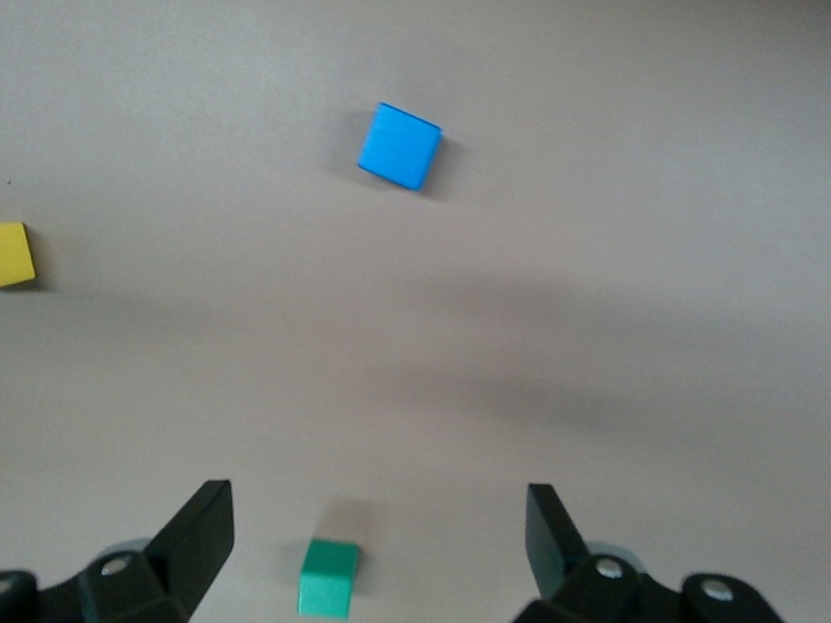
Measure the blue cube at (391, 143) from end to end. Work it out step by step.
Actual span ≈ 5.3 cm
Endpoints: (367, 133), (434, 162)
Apparent span = √((434 - 367)² + (162 - 133)²) = 73 px
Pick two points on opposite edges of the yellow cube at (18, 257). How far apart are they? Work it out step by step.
Actual span ≈ 5.5 cm
Endpoints: (18, 221), (18, 284)
Apparent span = 284 - 221 = 63 px
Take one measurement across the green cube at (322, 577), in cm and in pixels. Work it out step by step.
Actual span ≈ 5.1 cm
Endpoints: (299, 575), (353, 581)
Apparent span = √((353 - 299)² + (581 - 575)²) = 54 px
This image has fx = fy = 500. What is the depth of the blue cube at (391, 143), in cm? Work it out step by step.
Depth = focal length · actual span / apparent span = 500 · 5.3 / 73 = 36.3 cm
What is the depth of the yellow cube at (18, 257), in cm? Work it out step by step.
Depth = focal length · actual span / apparent span = 500 · 5.5 / 63 = 43.7 cm
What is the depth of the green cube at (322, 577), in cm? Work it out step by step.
Depth = focal length · actual span / apparent span = 500 · 5.1 / 54 = 47.2 cm
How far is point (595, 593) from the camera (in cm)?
9.7
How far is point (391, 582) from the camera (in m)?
0.529
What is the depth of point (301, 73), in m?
0.400
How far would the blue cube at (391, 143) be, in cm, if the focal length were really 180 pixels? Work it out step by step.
Depth = focal length · actual span / apparent span = 180 · 5.3 / 73 = 13.1 cm
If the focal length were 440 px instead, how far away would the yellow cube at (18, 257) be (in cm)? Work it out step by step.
Depth = focal length · actual span / apparent span = 440 · 5.5 / 63 = 38.4 cm
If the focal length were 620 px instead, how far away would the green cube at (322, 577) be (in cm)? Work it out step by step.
Depth = focal length · actual span / apparent span = 620 · 5.1 / 54 = 58.6 cm
